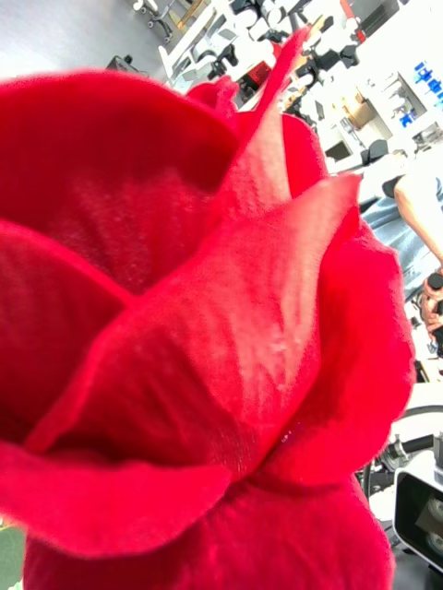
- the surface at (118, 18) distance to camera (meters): 3.41
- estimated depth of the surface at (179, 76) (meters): 2.56
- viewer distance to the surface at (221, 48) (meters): 2.37
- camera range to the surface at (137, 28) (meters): 3.61
